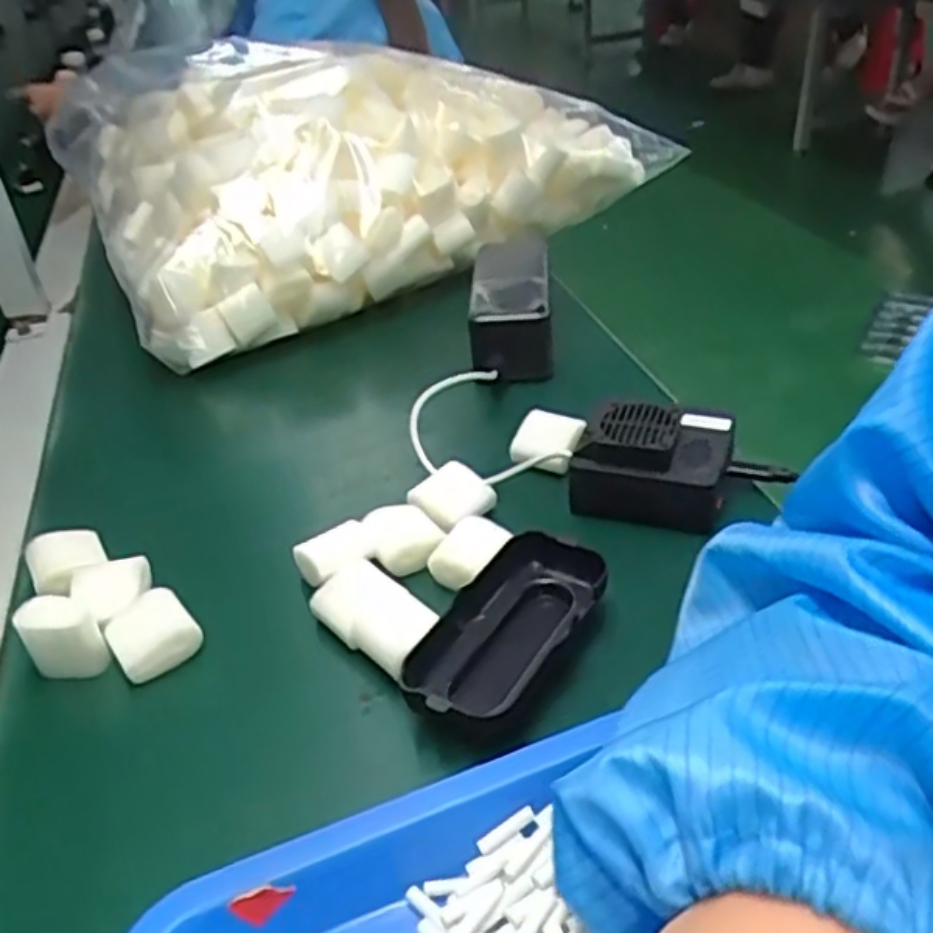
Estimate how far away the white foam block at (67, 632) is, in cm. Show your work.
Edge pixels: (17, 635), (103, 635)
Actual size: about 3.9 cm
Apparent size = 103 - 17 = 86 px
Focal length: about 880 px
Depth = focal length * actual size / apparent size = 880 * 3.9 / 86 = 39.9 cm
